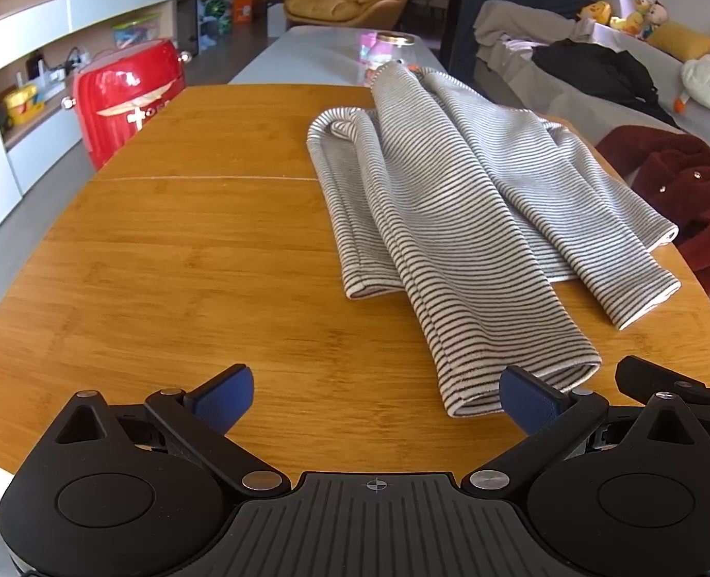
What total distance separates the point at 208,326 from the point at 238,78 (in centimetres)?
89.3

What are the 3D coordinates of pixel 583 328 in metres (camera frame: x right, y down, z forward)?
(0.148, 0.027, 0.220)

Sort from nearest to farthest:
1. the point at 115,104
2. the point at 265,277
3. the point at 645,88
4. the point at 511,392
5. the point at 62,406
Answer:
the point at 511,392, the point at 62,406, the point at 265,277, the point at 115,104, the point at 645,88

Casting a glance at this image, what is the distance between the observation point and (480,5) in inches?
72.96

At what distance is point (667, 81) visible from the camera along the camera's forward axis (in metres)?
1.090

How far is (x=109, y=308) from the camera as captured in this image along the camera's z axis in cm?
20.4

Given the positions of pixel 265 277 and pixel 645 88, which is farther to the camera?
pixel 645 88

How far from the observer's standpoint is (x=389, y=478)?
0.201ft

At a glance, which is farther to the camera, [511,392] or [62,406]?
[62,406]

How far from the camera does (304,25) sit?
80.24 inches

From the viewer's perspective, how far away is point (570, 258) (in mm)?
244

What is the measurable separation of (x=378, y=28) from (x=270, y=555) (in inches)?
101.25

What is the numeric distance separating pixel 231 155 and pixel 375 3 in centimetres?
215.9

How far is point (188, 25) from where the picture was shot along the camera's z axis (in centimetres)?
221.9

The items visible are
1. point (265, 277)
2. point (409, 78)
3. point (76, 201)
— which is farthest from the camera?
point (409, 78)

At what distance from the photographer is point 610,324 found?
223 millimetres

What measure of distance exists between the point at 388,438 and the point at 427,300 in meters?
0.073

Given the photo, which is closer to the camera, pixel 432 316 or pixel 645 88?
pixel 432 316

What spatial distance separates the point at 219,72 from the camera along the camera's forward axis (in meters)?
2.146

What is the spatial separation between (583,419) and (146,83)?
2.654 feet

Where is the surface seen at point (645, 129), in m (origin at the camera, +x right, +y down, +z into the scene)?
(0.766, -0.418, 0.744)

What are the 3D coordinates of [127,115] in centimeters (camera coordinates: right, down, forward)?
(-44.1, -32.3, 59.0)
